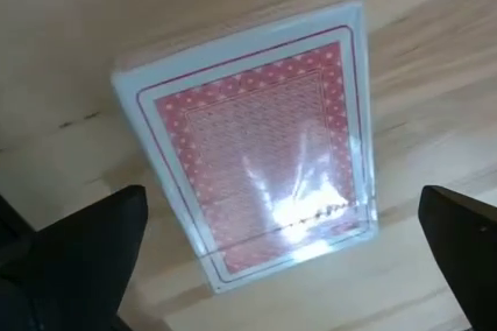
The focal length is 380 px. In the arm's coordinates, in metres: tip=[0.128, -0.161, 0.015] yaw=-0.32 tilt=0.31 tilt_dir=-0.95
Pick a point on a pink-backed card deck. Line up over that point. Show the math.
Pink-backed card deck: pixel (256, 141)
Spot straight below the gripper: (261, 153)
Offset right in the image ≈ -0.002 m
Offset up in the image ≈ 0.005 m
Image right, in the arm's axes = (cos(yaw), sin(yaw)) = (cos(-0.32), sin(-0.32)) = (0.949, -0.315)
Image up, in the arm's axes = (-sin(yaw), cos(yaw)) = (0.315, 0.949)
Move = offset right × image right + offset up × image up = -0.002 × (0.949, -0.315) + 0.005 × (0.315, 0.949) = (0.000, 0.005) m
New position = tip + move = (0.128, -0.161) + (0.000, 0.005) = (0.128, -0.156) m
Length of the move = √(0.000² + 0.005²) = 0.005 m
Lined up already (within 0.02 m)? 0.005 < 0.02, so yes
